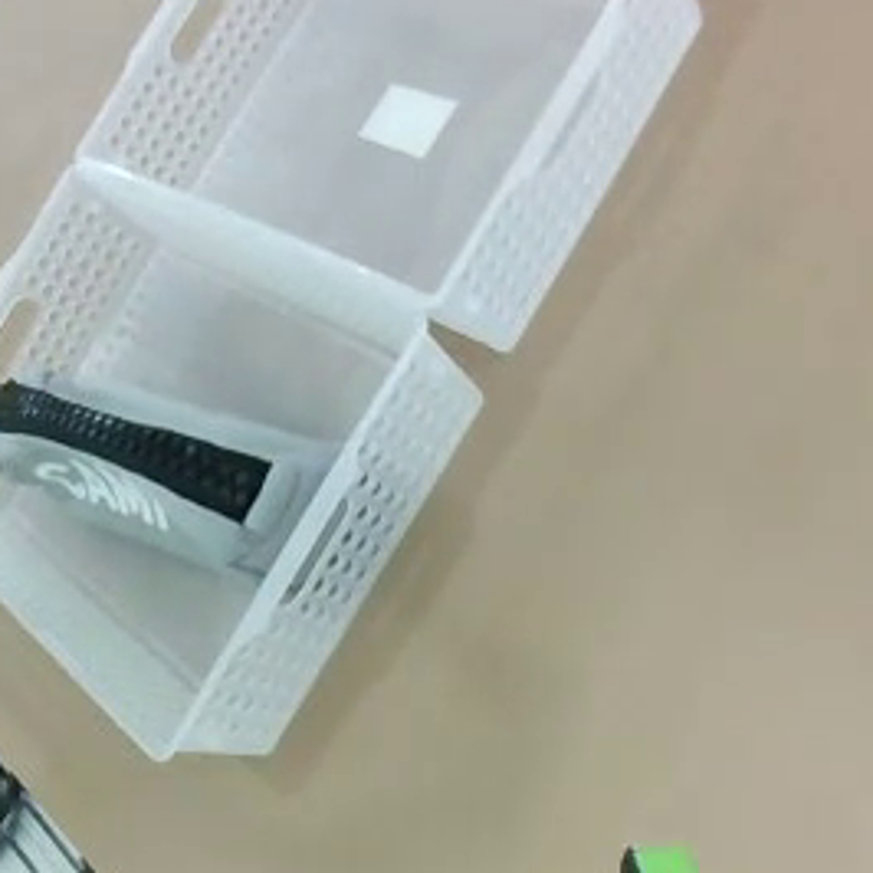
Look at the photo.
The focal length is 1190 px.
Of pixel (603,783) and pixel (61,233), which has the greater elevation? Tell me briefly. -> The one that's higher is pixel (61,233).
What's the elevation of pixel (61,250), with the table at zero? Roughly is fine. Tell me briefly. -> Measured up from the table, pixel (61,250) is at 54 mm.
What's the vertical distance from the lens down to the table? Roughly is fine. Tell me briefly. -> The lens's height over the table is 433 mm.
